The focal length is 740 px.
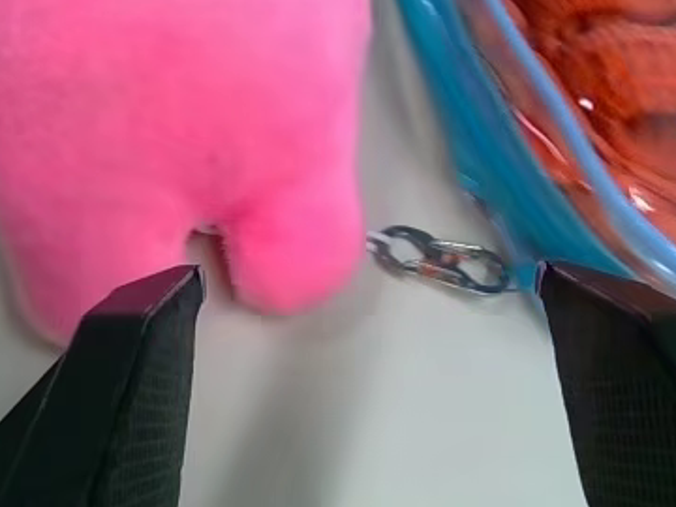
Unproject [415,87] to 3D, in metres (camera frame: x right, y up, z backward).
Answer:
(0.022, 0.047, -0.210)

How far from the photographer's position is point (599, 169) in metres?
0.160

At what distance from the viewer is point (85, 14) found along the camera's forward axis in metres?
0.114

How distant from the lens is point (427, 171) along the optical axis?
0.653ft

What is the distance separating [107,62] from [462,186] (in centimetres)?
11.0

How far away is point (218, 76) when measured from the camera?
0.123 m

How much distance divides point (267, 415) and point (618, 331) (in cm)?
9.7

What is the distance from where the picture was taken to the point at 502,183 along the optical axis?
0.578ft

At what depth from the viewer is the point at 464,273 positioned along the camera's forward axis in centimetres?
18.9

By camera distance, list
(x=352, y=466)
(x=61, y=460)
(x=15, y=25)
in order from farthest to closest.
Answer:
(x=352, y=466) → (x=15, y=25) → (x=61, y=460)

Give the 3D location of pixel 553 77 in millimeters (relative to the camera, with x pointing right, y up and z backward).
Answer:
(49, 40, -169)

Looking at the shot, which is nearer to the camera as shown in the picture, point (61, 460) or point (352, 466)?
point (61, 460)

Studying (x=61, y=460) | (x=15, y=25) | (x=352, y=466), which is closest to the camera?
(x=61, y=460)

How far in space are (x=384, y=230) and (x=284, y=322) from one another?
0.036m

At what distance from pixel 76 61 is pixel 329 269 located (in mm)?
66

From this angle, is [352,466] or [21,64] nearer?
[21,64]

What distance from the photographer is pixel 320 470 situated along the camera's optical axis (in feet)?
0.523

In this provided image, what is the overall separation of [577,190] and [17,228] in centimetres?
11.3

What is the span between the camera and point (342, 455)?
162mm

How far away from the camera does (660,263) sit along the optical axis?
0.524 feet

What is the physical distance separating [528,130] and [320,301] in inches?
2.41

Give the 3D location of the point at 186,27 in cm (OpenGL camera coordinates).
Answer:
(-2.5, 3.7, -12.0)
